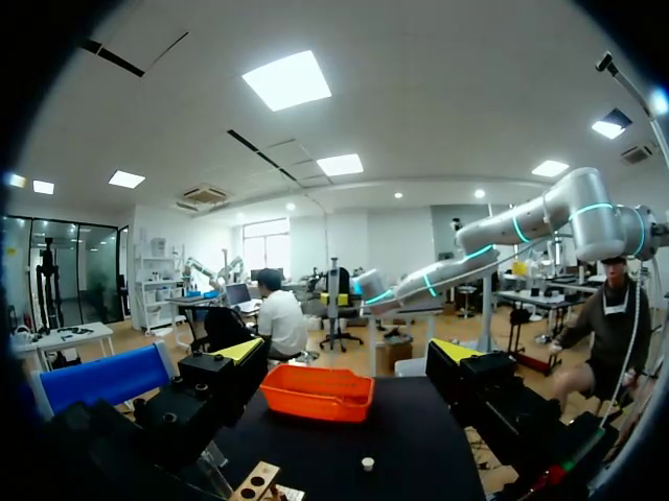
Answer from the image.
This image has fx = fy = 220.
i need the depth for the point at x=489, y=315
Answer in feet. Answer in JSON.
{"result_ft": 6.5}

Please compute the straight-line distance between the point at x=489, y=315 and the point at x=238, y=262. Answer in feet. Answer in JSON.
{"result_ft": 11.7}

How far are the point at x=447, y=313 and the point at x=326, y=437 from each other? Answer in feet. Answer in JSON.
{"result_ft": 14.9}

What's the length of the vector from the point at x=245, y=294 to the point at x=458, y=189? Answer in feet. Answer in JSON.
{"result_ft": 13.6}

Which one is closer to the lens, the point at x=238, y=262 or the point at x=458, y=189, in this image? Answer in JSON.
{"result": "point at x=238, y=262"}

